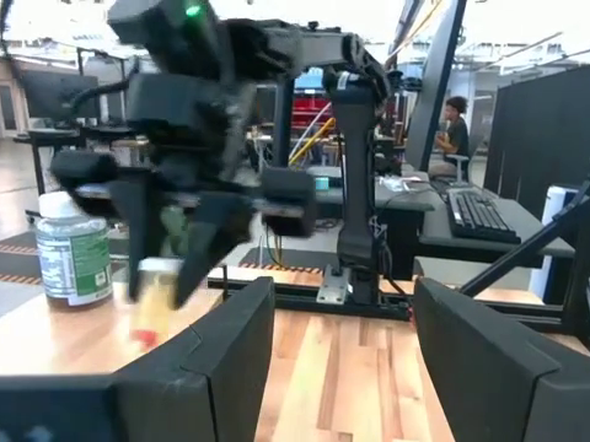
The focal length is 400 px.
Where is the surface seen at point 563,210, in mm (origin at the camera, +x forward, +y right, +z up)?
(612, 426, 17)

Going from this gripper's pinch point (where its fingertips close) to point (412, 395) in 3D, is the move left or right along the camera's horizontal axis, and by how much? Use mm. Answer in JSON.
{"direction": "right", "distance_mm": 137}

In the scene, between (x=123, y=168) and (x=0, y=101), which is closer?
(x=123, y=168)

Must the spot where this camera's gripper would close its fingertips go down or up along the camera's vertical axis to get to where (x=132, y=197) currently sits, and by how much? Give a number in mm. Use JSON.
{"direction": "up", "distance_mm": 36}

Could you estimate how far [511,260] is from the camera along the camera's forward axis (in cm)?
63.5

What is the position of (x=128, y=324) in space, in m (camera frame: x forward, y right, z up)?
(0.388, -0.160, -0.100)

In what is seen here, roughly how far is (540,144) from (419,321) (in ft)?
13.763

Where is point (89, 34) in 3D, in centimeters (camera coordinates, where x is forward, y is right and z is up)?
(505.9, -257.6, 233.3)

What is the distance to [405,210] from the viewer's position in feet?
3.134

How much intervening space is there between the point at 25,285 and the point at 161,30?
3.035 m

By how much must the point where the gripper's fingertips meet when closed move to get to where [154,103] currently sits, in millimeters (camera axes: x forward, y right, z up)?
(128, -97, 89)

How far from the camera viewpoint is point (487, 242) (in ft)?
3.001

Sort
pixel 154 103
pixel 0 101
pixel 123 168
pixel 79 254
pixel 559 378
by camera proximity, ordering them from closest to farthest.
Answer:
pixel 559 378 → pixel 154 103 → pixel 123 168 → pixel 79 254 → pixel 0 101

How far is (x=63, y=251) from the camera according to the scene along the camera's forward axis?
15.36 inches

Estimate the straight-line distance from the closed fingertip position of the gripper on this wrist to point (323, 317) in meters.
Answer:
0.608

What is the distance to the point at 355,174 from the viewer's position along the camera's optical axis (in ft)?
2.029

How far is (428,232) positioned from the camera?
97.6 centimetres

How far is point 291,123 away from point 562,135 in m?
3.266

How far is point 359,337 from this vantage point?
0.639m

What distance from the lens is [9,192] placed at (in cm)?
486.6

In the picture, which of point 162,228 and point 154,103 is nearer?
point 154,103

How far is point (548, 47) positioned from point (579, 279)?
496.6cm

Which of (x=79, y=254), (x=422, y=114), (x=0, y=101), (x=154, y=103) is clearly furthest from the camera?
(x=0, y=101)

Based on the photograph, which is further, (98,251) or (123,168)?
(98,251)

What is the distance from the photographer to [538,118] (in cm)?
365.4

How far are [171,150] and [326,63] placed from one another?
0.773 feet

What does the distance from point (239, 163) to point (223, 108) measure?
45mm
